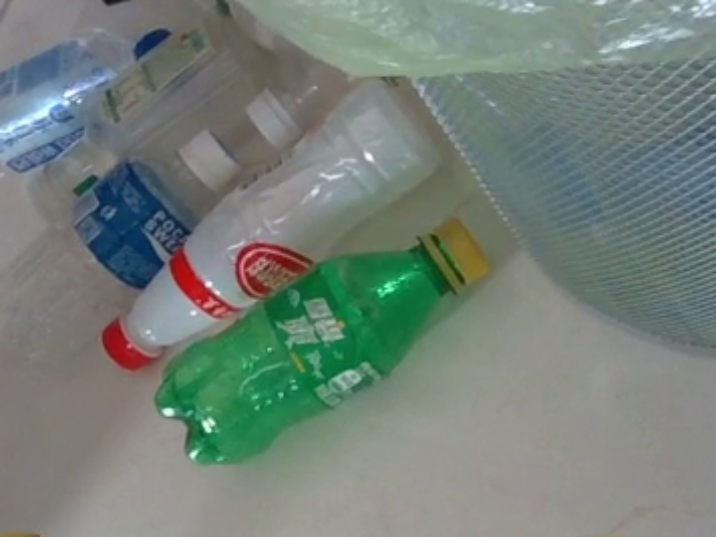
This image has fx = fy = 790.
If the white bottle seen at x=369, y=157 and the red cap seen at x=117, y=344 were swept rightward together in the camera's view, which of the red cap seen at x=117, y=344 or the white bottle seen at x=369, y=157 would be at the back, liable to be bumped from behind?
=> the red cap
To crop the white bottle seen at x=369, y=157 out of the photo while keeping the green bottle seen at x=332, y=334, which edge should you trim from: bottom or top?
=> top
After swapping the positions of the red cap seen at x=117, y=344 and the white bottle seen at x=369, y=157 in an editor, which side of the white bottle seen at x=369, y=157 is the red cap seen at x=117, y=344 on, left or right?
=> right
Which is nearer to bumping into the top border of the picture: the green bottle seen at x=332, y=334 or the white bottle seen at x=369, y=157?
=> the white bottle
